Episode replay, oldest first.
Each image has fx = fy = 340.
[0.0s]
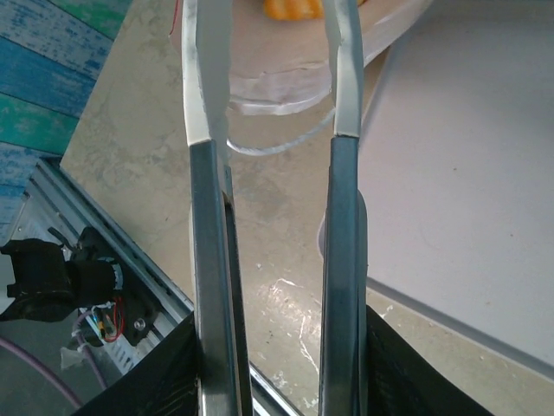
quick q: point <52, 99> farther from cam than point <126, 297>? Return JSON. {"result": true}
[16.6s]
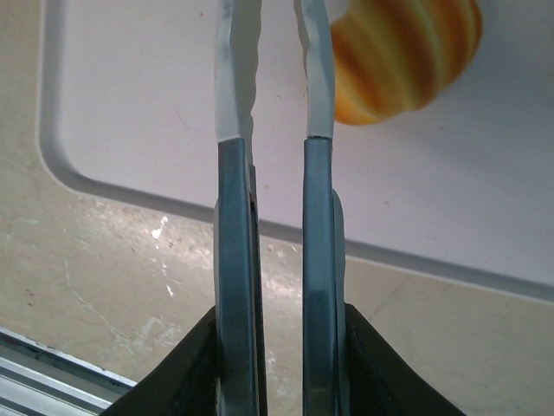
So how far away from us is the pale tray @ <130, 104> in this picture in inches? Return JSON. {"result_in": 8.7}
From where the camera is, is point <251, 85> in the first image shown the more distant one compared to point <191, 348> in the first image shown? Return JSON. {"result": true}
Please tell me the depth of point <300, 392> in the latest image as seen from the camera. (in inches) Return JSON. {"result_in": 10.2}
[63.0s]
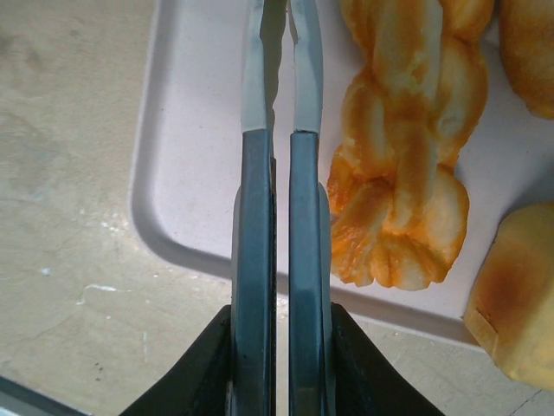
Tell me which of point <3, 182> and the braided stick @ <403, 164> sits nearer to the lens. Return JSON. {"result": "braided stick @ <403, 164>"}
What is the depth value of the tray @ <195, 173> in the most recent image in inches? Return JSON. {"result_in": 7.4}
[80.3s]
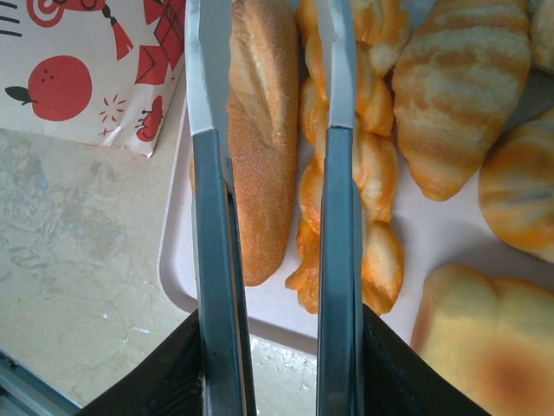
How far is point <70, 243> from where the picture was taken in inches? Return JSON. {"result_in": 12.3}
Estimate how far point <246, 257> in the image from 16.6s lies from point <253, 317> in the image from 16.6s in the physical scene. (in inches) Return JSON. {"result_in": 0.5}
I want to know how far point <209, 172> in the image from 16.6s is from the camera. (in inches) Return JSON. {"result_in": 8.9}
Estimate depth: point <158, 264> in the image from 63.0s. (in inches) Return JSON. {"result_in": 8.0}
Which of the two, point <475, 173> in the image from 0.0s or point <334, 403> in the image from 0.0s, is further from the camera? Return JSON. {"result": "point <475, 173> in the image from 0.0s"}
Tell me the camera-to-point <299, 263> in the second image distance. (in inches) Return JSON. {"result_in": 9.3}
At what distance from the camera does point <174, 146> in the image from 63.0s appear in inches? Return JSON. {"result_in": 7.3}
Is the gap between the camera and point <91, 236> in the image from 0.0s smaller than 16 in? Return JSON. {"result": false}
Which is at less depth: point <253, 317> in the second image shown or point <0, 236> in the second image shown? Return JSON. {"result": "point <253, 317> in the second image shown"}
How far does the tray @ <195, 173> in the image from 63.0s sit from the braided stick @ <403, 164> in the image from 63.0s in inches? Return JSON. {"result_in": 4.2}
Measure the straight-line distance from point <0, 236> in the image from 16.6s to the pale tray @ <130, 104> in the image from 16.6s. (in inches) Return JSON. {"result_in": 5.8}
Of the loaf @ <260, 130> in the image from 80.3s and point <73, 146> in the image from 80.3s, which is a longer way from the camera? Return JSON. {"result": "point <73, 146> in the image from 80.3s"}
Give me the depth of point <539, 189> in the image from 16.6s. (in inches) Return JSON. {"result_in": 8.3}
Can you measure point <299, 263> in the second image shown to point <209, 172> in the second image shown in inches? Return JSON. {"result_in": 3.4}
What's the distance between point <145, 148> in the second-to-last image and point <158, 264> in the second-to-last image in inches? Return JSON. {"result_in": 2.7}
